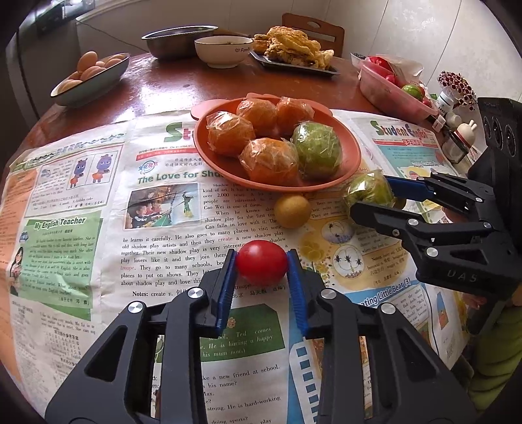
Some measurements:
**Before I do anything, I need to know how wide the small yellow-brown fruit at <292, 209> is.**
~26 millimeters

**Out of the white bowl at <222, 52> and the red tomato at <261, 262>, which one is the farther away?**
The white bowl

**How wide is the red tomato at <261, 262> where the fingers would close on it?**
~28 millimeters

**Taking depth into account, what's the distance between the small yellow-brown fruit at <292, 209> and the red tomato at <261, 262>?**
~44 millimeters

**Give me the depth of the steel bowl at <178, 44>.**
~295 millimeters

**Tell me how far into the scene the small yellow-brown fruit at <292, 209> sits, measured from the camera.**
~133 millimeters

